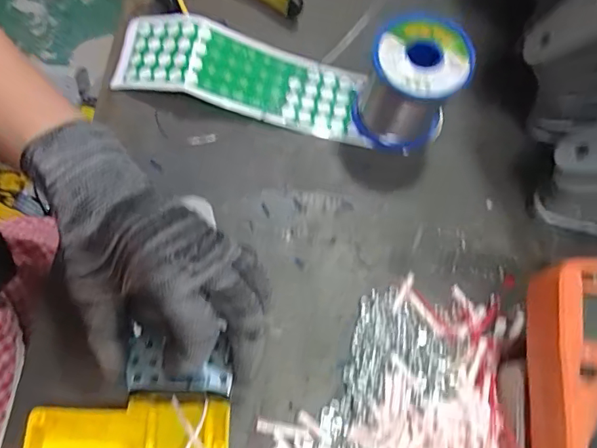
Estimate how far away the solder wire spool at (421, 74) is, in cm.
34.5
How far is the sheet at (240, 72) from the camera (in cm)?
36.8
